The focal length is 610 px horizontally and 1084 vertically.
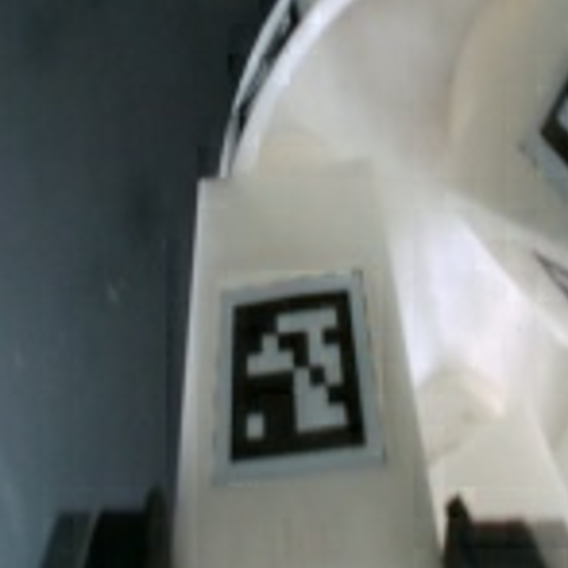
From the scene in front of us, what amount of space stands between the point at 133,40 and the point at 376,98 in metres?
0.058

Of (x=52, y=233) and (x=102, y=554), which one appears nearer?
(x=102, y=554)

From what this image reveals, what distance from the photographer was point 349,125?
0.448ft

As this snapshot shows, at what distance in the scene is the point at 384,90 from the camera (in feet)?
0.454

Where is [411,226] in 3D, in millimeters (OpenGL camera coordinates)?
(29, 7, -140)

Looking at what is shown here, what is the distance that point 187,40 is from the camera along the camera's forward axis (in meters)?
0.144

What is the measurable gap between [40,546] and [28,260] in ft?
0.164

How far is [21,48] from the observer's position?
0.142 m

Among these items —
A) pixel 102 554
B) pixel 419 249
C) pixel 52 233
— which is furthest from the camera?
pixel 52 233

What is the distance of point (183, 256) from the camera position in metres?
0.157

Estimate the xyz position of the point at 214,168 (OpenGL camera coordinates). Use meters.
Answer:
(-0.017, 0.016, -0.152)

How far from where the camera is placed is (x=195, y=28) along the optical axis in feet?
0.472

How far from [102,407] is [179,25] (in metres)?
0.063

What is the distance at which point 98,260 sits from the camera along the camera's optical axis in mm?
156

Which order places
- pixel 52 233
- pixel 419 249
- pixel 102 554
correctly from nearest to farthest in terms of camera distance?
pixel 102 554 < pixel 419 249 < pixel 52 233

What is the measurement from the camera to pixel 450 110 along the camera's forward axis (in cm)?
14.5

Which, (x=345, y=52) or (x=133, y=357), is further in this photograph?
(x=133, y=357)

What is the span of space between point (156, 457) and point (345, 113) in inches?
3.07

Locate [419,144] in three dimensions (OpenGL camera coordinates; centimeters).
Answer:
(3.2, 1.9, -14.7)

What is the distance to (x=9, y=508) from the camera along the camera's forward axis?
17.1cm

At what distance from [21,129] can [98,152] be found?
0.061 feet

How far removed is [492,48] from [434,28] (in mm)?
13

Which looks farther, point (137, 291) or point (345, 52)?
point (137, 291)
